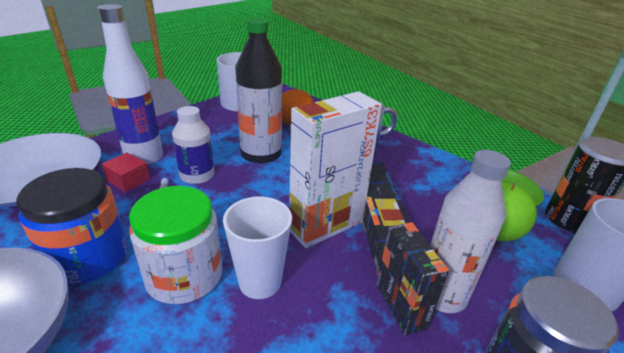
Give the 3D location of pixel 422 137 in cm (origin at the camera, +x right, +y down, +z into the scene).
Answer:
(71.6, -25.4, 254.0)

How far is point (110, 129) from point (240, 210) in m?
1.346

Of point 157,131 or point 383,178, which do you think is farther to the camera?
point 157,131

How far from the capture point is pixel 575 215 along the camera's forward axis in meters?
0.524

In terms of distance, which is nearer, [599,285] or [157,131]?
[599,285]

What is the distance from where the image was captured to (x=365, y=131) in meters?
0.446

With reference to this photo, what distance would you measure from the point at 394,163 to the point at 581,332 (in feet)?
1.466

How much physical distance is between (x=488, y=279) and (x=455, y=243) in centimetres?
13.2

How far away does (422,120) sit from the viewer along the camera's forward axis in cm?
273.3

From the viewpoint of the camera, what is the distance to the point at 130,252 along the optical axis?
0.474 m

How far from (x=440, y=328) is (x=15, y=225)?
53.0 centimetres

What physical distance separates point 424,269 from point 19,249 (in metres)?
0.399

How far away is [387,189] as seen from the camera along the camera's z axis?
53.6 centimetres

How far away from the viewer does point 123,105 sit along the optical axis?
566mm

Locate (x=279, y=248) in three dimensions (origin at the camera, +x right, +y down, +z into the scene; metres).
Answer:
(-0.032, 0.072, 0.388)

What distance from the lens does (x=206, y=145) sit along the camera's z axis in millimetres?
572

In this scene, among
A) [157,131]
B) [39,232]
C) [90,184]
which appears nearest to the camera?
[39,232]

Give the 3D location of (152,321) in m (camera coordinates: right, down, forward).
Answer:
(-0.162, 0.147, 0.400)

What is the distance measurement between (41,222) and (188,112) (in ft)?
0.764

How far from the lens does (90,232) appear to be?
0.403m

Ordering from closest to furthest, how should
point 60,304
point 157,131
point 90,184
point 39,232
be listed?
1. point 60,304
2. point 39,232
3. point 90,184
4. point 157,131

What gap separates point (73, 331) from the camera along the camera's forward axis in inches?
15.22
